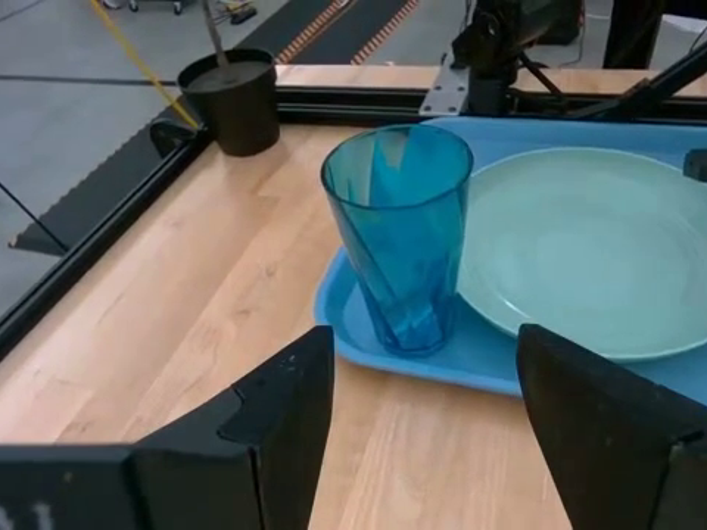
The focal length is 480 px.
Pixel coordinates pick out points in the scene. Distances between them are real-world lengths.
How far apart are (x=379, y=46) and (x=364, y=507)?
10.151ft

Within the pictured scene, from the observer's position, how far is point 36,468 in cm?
3.6

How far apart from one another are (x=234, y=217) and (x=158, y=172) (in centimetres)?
13.5

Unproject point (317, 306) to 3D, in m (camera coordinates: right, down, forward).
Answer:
(-0.029, 0.035, 0.395)

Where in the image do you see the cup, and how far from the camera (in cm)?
(396, 237), 27.7 cm

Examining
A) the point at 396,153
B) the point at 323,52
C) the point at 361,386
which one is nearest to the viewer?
the point at 396,153

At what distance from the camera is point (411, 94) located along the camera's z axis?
2.074ft

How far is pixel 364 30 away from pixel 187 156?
296.4 cm

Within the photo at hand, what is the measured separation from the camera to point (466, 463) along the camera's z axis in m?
0.306

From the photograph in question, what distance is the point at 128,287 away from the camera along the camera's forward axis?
1.583 ft

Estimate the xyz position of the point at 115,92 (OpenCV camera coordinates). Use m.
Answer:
(-1.507, -1.099, 3.100)

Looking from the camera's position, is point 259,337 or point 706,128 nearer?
point 259,337

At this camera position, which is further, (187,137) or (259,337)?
(187,137)

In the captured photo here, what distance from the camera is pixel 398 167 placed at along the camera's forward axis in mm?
321

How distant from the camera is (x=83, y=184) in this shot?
230.1cm

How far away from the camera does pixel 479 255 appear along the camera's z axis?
16.45 inches

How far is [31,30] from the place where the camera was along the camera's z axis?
431.5 cm

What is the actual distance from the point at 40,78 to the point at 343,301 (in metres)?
4.025
